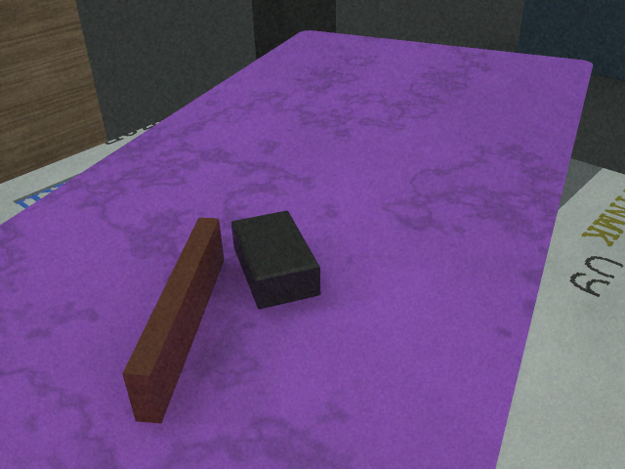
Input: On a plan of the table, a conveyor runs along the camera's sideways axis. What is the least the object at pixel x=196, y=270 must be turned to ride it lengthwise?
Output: 84°
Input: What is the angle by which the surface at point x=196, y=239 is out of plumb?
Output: 90°
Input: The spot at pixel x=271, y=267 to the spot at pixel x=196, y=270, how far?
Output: 3 cm
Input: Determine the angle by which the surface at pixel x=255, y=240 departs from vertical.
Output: 90°
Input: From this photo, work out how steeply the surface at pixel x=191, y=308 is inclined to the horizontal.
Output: 90°
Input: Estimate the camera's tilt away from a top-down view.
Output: 56°
